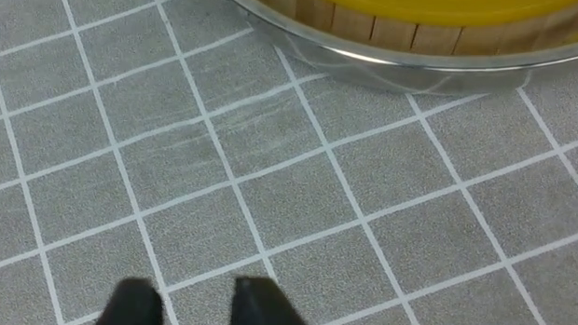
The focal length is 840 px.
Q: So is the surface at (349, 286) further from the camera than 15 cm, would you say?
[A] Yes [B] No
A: A
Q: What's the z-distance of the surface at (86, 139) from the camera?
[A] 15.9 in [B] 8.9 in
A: A
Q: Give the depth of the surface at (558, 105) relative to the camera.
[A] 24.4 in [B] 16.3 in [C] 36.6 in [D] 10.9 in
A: B
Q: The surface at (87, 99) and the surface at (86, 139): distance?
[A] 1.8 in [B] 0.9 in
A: B
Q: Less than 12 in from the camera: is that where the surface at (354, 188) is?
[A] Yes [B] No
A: B
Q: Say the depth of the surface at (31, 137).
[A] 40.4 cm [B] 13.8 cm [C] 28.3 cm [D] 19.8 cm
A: A
